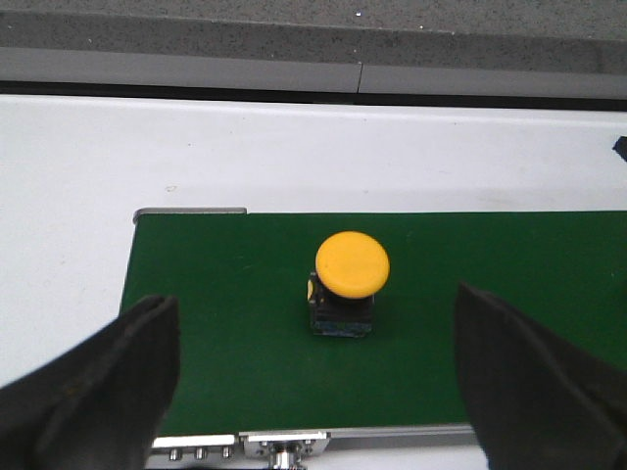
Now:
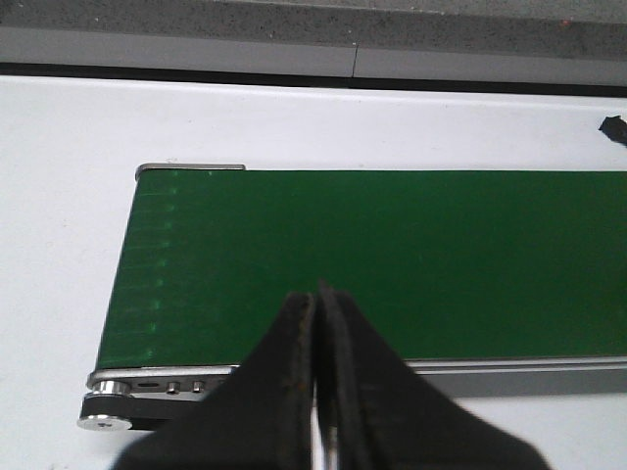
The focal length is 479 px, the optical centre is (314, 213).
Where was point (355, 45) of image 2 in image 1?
[360, 64]
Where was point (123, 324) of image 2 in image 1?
hidden
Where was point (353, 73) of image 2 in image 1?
[358, 89]
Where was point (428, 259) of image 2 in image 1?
[435, 315]
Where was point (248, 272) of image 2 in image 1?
[249, 331]
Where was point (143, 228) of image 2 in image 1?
[141, 282]
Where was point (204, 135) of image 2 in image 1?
[204, 160]
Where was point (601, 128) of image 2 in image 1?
[615, 148]
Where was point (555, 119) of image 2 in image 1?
[569, 138]
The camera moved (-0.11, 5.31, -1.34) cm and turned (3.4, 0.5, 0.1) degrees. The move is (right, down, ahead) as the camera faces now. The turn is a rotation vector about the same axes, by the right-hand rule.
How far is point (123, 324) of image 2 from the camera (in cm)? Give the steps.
Match in image 1: hidden, so can't triangulate
Depth by eye ≈ 28.0 cm
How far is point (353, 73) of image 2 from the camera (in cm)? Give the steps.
Match in image 1: (358, 89)
Lens distortion: small
With the camera's turn undone = (358, 89) rotated by (-3.4, -0.5, -0.1) degrees = (353, 119)
Parallax in y = 119 - 73 = 46 px
Pixels from centre = 119 - 213 = -94 px
Depth = (focal length * move down - pixels from centre * move ahead) / parallax = (479 * 5.31 - (-94) * (-1.34)) / 46 = (2543.49 - 125.96) / 46 = 2417.53 / 46 = 52.6 cm
